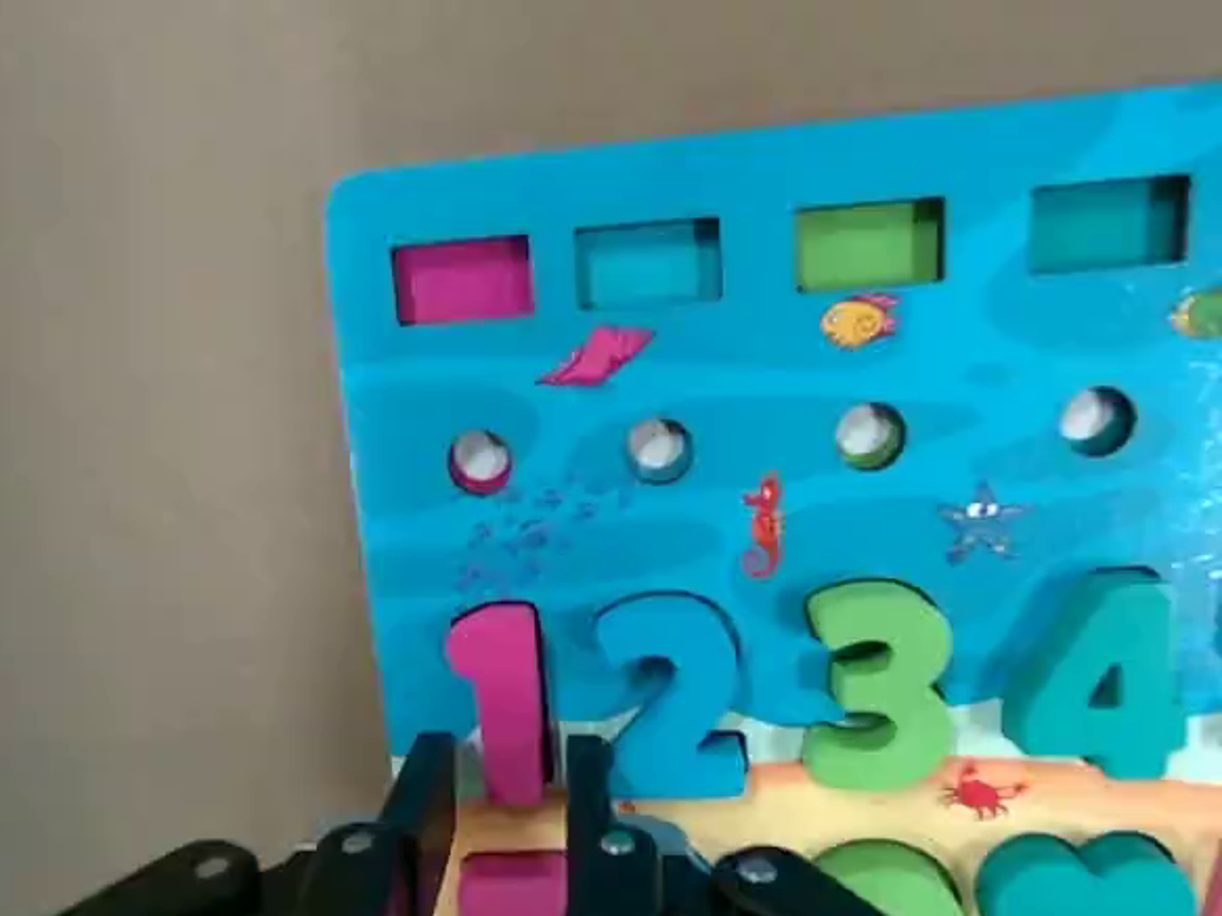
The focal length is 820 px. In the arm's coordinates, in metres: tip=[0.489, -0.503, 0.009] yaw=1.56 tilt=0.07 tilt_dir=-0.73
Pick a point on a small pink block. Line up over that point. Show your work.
Small pink block: pixel (512, 891)
Spot straight below the gripper: (511, 778)
Gap right in the image ≈ 0.000 m
Gap up in the image ≈ -0.018 m
Image right, in the arm's axes = (cos(yaw), sin(yaw)) = (cos(1.56), sin(1.56)) = (0.011, 1.000)
Image up, in the arm's axes = (-sin(yaw), cos(yaw)) = (-1.000, 0.011)
Move = gap right × image right + gap up × image up = 0.000 × (0.011, 1.000) + (-0.018) × (-1.000, 0.011) = (0.018, 0.000) m
Target = tip + move = (0.489, -0.503) + (0.018, 0.000) = (0.507, -0.503) m
Length of the move = √(0.018² + 0.000²) = 0.018 m
Lined up before the move (within 0.02 m)? 0.018 < 0.02, so yes
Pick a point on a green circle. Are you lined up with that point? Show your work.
Green circle: pixel (898, 879)
Spot straight below the gripper: (511, 778)
Gap right in the image ≈ 0.070 m
Gap up in the image ≈ -0.013 m
Image right, in the arm's axes = (cos(yaw), sin(yaw)) = (cos(1.56), sin(1.56)) = (0.011, 1.000)
Image up, in the arm's axes = (-sin(yaw), cos(yaw)) = (-1.000, 0.011)
Move = gap right × image right + gap up × image up = 0.070 × (0.011, 1.000) + (-0.013) × (-1.000, 0.011) = (0.014, 0.070) m
Target = tip + move = (0.489, -0.503) + (0.014, 0.070) = (0.503, -0.433) m
Length of the move = √(0.014² + 0.070²) = 0.071 m
Lined up (within 0.02 m)? 0.071 ≥ 0.02, so no
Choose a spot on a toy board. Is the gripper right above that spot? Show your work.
Toy board: pixel (787, 455)
Spot straight below the gripper: (511, 778)
Gap right in the image ≈ 0.048 m
Gap up in the image ≈ 0.063 m
Image right, in the arm's axes = (cos(yaw), sin(yaw)) = (cos(1.56), sin(1.56)) = (0.011, 1.000)
Image up, in the arm's axes = (-sin(yaw), cos(yaw)) = (-1.000, 0.011)
Move = gap right × image right + gap up × image up = 0.048 × (0.011, 1.000) + 0.063 × (-1.000, 0.011) = (-0.062, 0.049) m
Target = tip + move = (0.489, -0.503) + (-0.062, 0.049) = (0.427, -0.454) m
Length of the move = √((-0.062)² + 0.049²) = 0.079 m
Lined up (within 0.02 m)? 0.079 ≥ 0.02, so no
